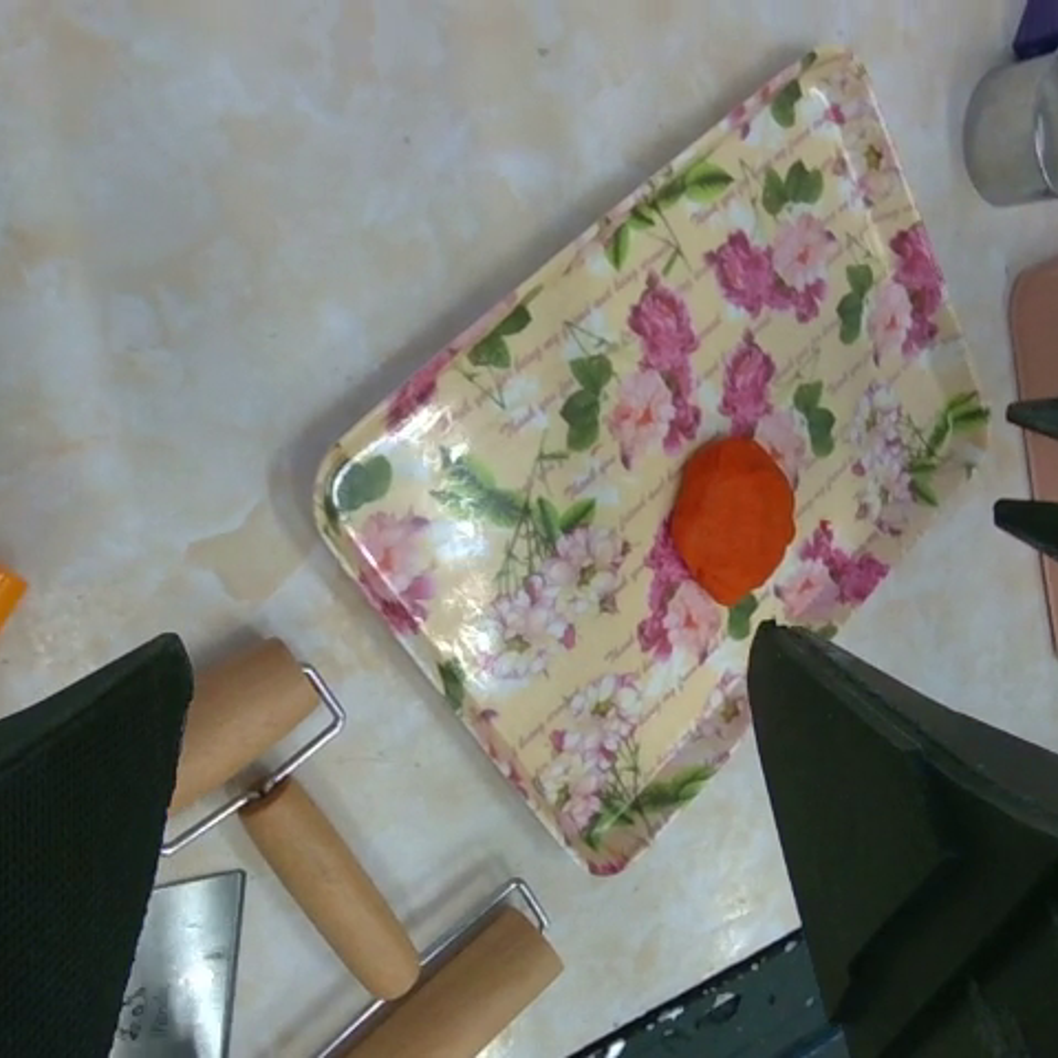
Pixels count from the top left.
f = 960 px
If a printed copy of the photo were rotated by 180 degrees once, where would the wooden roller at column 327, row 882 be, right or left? right
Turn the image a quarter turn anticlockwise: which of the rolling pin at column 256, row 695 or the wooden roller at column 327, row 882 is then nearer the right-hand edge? the wooden roller
